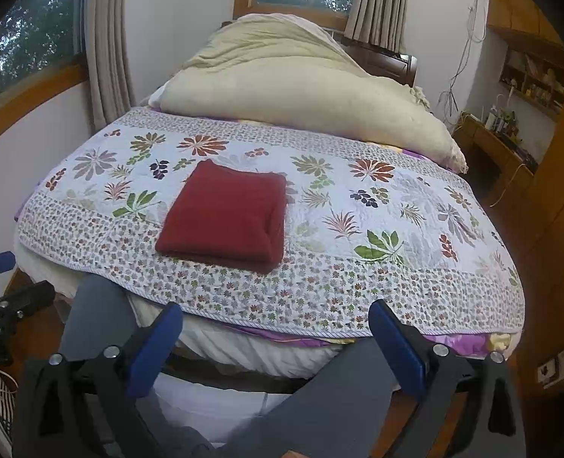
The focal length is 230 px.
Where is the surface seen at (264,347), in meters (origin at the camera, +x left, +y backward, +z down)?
(0.032, -0.399, 0.226)

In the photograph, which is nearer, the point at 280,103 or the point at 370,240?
the point at 370,240

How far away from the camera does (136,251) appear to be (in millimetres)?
414

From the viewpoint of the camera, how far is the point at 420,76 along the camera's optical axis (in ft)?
5.26

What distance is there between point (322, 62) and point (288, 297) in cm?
112.2

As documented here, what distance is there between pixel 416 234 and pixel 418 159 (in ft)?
1.84

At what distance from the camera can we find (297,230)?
0.50 m

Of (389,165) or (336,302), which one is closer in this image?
(336,302)

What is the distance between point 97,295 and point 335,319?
1.471 feet

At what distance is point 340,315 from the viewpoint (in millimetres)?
396

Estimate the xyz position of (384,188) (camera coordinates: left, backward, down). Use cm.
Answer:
(-32.4, -67.2, -12.8)

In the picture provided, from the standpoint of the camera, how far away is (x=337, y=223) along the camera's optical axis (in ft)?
1.73

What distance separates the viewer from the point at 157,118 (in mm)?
834

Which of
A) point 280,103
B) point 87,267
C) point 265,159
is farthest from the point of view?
point 280,103

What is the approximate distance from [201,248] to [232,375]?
0.56 meters

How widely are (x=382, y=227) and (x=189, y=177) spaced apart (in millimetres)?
502

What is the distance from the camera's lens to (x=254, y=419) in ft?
0.90

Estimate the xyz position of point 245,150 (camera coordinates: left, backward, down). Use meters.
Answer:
(0.124, -0.753, -0.270)

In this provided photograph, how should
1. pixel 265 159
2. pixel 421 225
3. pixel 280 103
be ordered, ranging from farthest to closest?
pixel 280 103 → pixel 265 159 → pixel 421 225

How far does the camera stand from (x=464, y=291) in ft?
1.36

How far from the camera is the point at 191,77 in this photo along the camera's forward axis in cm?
82.9

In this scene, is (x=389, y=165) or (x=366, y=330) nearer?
(x=366, y=330)

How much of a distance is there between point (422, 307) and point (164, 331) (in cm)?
47.3
